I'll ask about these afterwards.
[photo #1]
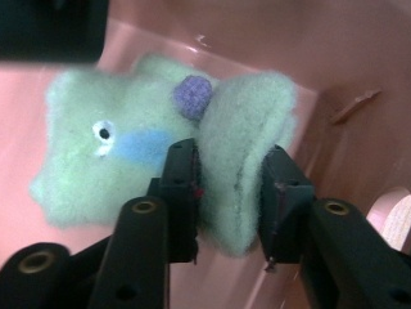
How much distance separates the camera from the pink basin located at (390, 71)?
approximately 100 millimetres
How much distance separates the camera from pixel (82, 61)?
approximately 64 millimetres
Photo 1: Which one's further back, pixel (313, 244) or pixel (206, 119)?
pixel (206, 119)
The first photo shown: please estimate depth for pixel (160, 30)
approximately 164 millimetres
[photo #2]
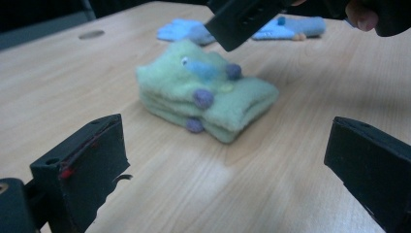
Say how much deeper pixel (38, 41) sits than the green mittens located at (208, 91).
approximately 245 millimetres
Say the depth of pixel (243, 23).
approximately 126 millimetres
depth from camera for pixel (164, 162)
approximately 162 millimetres
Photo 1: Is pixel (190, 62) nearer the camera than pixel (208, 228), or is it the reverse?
pixel (208, 228)
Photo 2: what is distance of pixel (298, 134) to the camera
approximately 174 millimetres
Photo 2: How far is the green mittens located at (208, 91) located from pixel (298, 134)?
approximately 82 millimetres
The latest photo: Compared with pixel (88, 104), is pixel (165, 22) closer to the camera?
no
